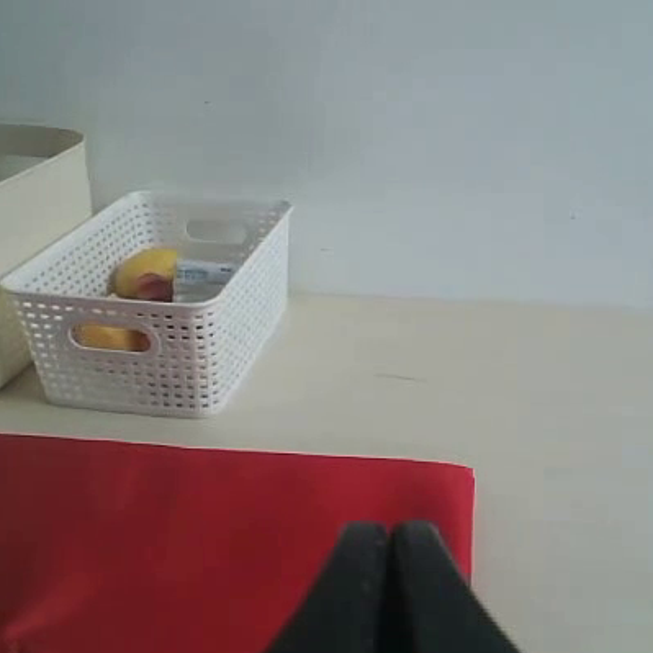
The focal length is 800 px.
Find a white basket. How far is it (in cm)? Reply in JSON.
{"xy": [207, 344], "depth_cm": 51.7}
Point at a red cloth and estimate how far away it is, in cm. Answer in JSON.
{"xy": [67, 594], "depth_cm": 39.7}
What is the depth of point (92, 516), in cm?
44.4
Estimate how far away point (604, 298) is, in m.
0.695
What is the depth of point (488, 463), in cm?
50.3
